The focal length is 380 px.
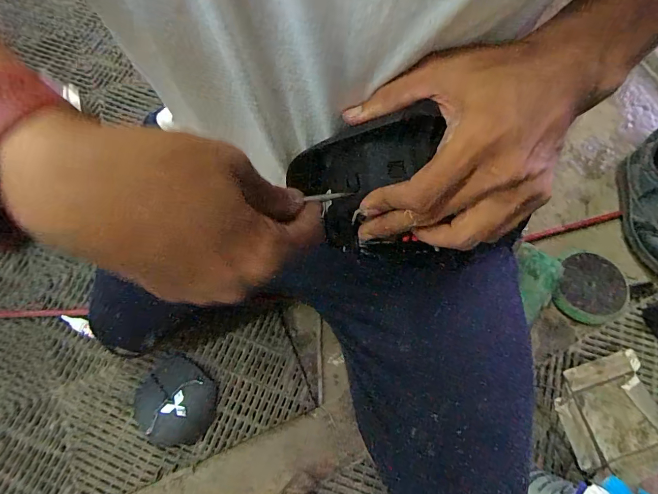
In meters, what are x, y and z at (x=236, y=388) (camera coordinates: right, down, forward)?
(-0.160, 0.245, 0.664)

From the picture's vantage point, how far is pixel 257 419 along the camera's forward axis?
0.646 m

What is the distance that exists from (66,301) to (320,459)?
541 mm

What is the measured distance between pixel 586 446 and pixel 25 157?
806mm

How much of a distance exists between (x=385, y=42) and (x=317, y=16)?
1.72 inches

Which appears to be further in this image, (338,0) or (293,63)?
(293,63)

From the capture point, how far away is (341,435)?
646 millimetres

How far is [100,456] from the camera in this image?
628 millimetres

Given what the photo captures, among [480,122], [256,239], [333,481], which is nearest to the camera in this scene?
[256,239]

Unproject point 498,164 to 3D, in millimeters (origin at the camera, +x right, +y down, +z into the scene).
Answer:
(93, -45, 212)

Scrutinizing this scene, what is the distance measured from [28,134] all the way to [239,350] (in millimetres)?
587

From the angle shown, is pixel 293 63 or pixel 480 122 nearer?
pixel 480 122

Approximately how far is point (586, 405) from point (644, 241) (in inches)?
12.84

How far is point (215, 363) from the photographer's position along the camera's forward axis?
0.679m

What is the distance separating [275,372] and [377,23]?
0.586 metres

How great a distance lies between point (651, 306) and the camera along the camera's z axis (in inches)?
28.24

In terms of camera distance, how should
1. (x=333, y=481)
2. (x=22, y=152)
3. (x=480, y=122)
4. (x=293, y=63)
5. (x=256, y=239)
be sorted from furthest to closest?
1. (x=333, y=481)
2. (x=293, y=63)
3. (x=480, y=122)
4. (x=256, y=239)
5. (x=22, y=152)

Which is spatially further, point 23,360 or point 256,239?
point 23,360

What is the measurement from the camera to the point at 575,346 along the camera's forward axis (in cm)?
68.1

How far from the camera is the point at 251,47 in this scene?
0.234 metres

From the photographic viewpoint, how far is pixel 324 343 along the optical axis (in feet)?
2.308

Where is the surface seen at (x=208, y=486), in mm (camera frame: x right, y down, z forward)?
(-198, 395, 629)

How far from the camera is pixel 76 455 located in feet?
2.065
